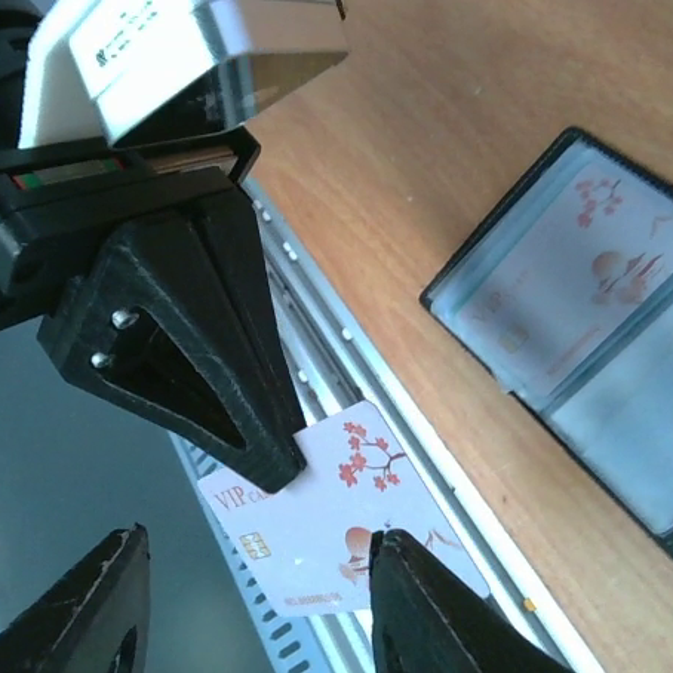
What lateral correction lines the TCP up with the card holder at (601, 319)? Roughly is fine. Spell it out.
Right fourteen centimetres
